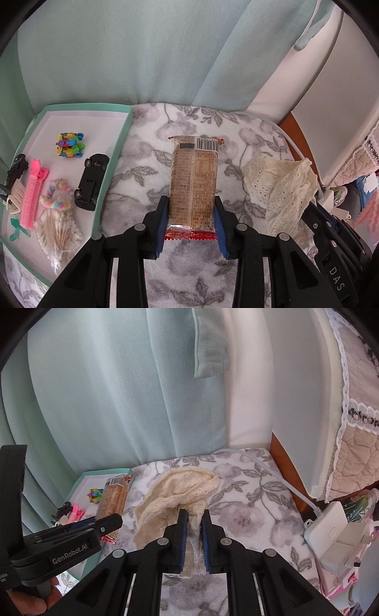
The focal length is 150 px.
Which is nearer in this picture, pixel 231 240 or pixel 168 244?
pixel 231 240

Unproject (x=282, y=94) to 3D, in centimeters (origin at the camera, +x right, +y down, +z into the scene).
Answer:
(22.6, -16.3, 26.9)

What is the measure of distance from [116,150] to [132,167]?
3.3 centimetres

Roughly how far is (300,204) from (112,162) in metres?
0.21

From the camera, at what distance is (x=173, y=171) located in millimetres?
119

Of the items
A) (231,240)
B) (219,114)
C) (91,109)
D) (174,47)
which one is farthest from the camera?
(219,114)

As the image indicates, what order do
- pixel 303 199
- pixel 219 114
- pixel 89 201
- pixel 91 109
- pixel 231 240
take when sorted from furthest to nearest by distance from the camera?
pixel 219 114, pixel 91 109, pixel 89 201, pixel 303 199, pixel 231 240

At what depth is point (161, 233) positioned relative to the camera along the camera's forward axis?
8.2 cm

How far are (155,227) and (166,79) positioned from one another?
227 millimetres

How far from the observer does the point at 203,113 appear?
27.5cm

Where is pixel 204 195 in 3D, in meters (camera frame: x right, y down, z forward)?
(0.012, 0.026, 0.110)

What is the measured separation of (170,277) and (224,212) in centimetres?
11.4

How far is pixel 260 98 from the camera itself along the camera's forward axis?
0.29 meters

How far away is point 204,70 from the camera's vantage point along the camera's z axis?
206mm

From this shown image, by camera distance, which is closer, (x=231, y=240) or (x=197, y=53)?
(x=231, y=240)

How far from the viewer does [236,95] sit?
10.14 inches

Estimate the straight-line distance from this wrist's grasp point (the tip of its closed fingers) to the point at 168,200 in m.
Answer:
0.02

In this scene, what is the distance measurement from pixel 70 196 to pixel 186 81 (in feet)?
0.83

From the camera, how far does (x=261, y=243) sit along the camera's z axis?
0.07 m

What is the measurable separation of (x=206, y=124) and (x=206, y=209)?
0.19 m

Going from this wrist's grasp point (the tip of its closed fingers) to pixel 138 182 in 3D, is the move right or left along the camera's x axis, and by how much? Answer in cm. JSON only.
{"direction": "left", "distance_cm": 6.6}

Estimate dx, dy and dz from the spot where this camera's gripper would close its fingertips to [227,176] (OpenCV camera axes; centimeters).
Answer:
(5.9, -1.4, 8.4)

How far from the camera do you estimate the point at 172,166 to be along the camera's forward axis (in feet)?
0.40

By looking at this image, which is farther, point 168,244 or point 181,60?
point 181,60

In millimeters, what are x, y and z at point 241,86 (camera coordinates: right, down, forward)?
(99, -142, 234)

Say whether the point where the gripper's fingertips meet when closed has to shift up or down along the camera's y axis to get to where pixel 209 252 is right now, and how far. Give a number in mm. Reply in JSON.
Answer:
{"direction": "down", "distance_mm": 76}

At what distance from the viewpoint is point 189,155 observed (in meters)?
0.12
